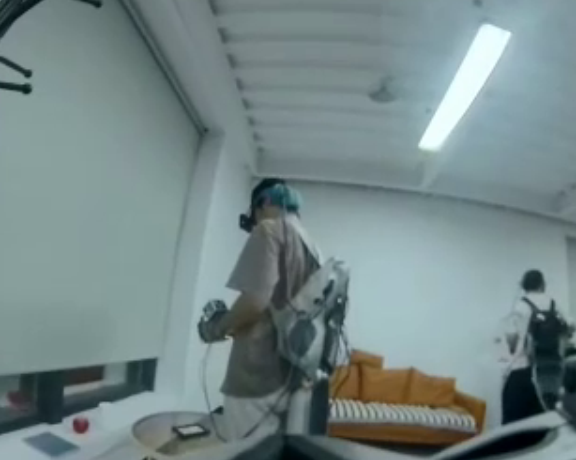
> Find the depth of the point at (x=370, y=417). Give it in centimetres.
Its depth is about 191 centimetres.
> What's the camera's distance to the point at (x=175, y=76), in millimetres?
Close to 1916 millimetres.
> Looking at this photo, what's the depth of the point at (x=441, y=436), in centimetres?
The depth is 179 centimetres.
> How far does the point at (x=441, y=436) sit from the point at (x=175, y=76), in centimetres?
Estimated: 348 centimetres.
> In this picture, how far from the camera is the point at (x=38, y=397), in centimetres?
About 89 centimetres from the camera.
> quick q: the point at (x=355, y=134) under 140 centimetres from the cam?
nope
